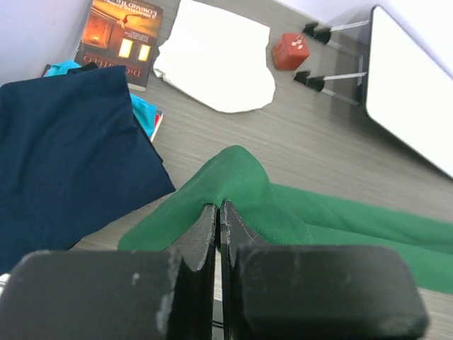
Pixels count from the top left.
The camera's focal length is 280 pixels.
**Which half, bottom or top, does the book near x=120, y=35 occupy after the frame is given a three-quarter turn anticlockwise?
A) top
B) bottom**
A)

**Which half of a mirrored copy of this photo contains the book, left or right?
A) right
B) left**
A)

